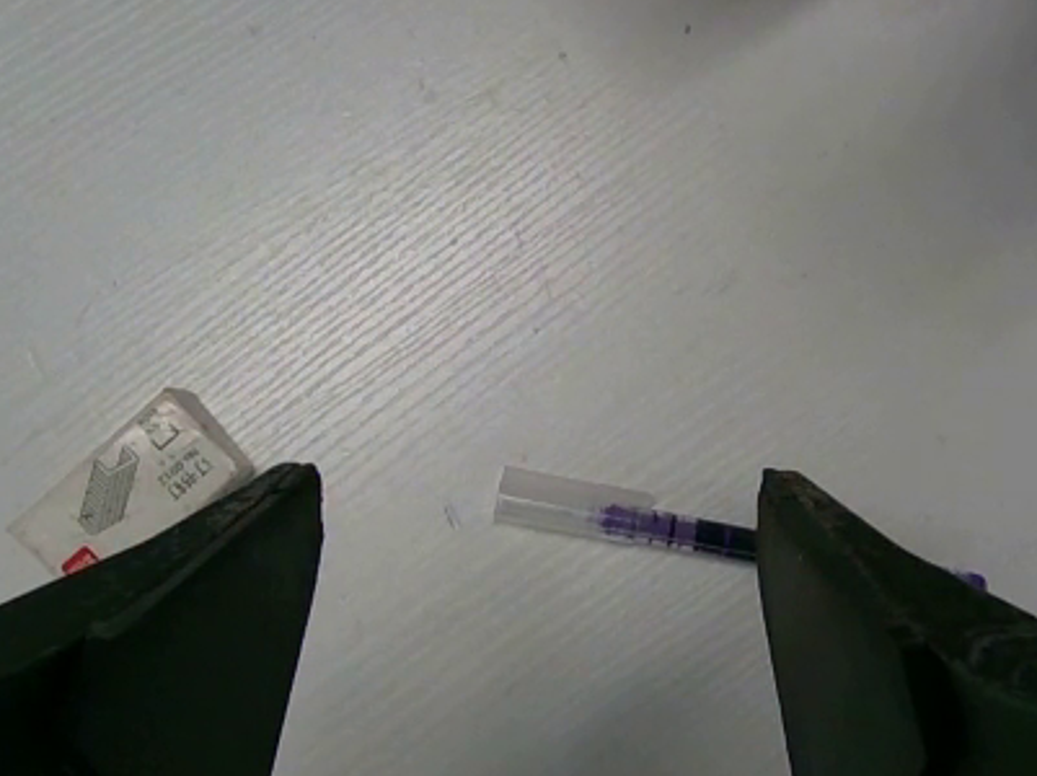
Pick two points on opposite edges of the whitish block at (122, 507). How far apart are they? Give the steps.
Physical size ≈ 5.4 cm
Edges: (53, 567), (217, 425)
Size in the image = √((217 - 53)² + (567 - 425)²) = 217 px
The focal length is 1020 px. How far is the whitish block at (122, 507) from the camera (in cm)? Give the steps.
Distance = focal length · physical size / size in the image = 1020 · 5.4 / 217 = 25.4 cm
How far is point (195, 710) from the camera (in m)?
0.10
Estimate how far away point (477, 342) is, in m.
0.29
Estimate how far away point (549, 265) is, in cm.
29.4
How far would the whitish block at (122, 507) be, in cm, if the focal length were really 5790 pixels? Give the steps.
Distance = focal length · physical size / size in the image = 5790 · 5.4 / 217 = 144.1 cm
